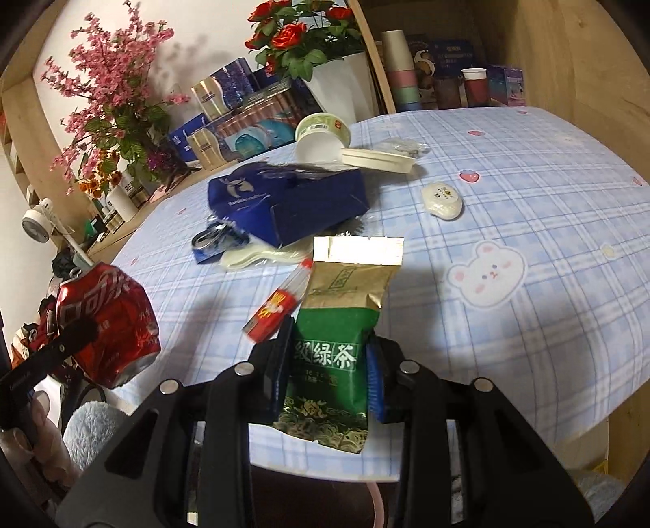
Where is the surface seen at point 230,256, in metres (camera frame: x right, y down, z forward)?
(-0.104, -0.004, 0.258)

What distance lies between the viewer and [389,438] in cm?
10.8

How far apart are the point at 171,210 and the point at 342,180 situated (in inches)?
21.31

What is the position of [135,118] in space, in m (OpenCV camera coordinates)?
(-0.826, -0.614, 0.711)

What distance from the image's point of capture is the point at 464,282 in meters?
0.158

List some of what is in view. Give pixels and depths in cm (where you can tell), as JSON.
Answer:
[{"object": "blue paper bag", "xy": [293, 203], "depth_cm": 19.3}, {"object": "white pebble-shaped packet", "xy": [442, 199], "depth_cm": 20.5}, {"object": "tipped paper cup", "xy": [321, 138], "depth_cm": 31.7}, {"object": "worktop", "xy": [549, 170]}]

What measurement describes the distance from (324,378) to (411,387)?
38mm

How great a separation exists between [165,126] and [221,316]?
3.807 feet

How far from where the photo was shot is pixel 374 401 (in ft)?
0.239

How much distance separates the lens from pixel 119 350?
14.3cm

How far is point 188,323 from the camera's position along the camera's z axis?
8.87 inches

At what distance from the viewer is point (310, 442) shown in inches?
4.78

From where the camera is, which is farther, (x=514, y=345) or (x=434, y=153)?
(x=434, y=153)

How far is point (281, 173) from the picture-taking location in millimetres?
198

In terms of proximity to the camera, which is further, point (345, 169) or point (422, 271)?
point (345, 169)

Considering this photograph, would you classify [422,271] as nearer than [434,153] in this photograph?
Yes

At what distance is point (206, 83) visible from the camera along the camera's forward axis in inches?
23.95

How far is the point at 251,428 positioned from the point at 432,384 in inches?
5.16
